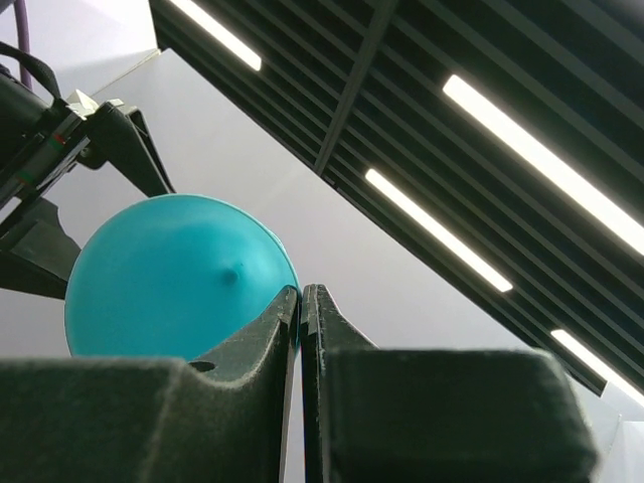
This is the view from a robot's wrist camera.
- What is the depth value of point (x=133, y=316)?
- 0.138 metres.
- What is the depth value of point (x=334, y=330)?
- 0.094 metres.
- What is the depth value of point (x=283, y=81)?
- 2.465 metres.
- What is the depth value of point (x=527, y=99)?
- 1.583 metres.
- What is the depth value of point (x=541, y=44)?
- 1.384 metres.
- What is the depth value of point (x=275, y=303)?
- 0.115 metres.
